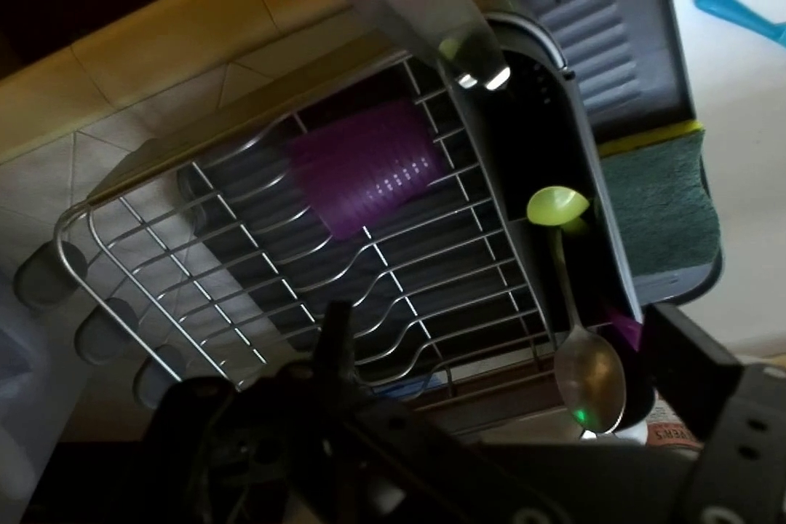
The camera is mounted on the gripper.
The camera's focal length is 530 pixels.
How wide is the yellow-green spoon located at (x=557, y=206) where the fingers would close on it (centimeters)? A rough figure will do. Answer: 3cm.
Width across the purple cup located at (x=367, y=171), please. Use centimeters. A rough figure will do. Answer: 9cm.
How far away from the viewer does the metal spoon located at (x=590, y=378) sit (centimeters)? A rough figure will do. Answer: 33cm.
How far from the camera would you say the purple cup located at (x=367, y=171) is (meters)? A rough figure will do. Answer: 0.33m.
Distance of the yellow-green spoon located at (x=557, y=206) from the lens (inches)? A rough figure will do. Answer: 11in.
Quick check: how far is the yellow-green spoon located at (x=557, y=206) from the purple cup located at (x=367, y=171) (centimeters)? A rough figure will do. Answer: 12cm.
